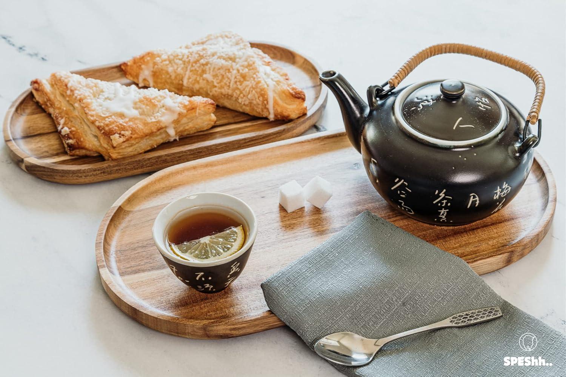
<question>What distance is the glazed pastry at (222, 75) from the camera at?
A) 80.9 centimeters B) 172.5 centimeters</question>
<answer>A</answer>
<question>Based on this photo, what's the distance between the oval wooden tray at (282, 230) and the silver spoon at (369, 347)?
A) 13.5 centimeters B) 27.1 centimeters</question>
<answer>A</answer>
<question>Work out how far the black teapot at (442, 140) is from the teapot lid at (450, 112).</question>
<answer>2.2 centimeters</answer>
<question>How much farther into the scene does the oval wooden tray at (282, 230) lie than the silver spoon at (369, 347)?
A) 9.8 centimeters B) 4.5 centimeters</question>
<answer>A</answer>
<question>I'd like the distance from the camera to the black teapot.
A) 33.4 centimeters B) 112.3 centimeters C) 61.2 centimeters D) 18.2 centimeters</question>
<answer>C</answer>
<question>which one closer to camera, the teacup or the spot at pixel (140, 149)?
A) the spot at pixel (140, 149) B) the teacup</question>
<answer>B</answer>
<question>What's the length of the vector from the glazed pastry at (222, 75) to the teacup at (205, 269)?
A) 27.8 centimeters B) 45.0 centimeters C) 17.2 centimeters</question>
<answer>A</answer>
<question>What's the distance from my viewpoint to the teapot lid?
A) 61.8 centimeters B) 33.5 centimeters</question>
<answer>A</answer>
